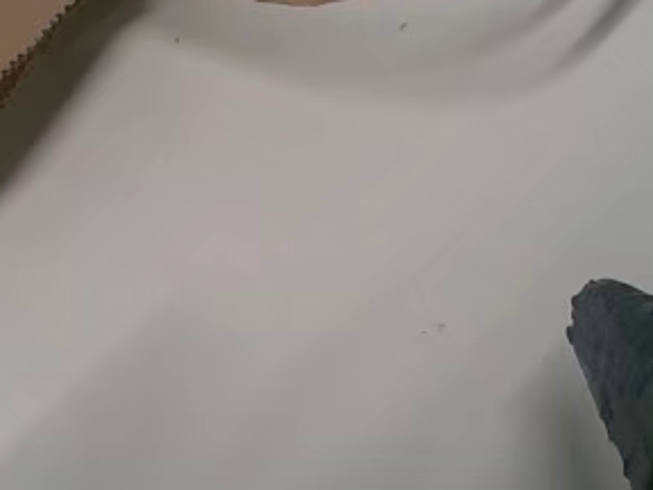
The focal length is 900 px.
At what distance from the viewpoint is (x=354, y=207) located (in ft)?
0.477

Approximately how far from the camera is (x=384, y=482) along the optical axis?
0.121 meters

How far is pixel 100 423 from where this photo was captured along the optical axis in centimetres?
13.0

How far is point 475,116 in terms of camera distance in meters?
0.152

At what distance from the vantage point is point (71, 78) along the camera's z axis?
0.173m

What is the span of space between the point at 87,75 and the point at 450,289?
8.5 centimetres

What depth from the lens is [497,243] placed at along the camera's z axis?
138 mm

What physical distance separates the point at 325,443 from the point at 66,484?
3.8 centimetres

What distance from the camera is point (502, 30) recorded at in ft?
0.527

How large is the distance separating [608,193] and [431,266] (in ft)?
0.094

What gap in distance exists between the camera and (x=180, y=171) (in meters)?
0.155

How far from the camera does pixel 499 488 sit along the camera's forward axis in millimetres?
118

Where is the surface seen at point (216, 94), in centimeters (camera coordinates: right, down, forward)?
(-2.0, -2.8, 16.3)

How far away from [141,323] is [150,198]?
25 mm

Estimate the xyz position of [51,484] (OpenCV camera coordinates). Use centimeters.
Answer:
(-4.0, 3.5, 12.6)

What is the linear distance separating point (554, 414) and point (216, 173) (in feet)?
0.221

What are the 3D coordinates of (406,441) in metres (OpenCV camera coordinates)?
(0.011, 0.027, 0.123)
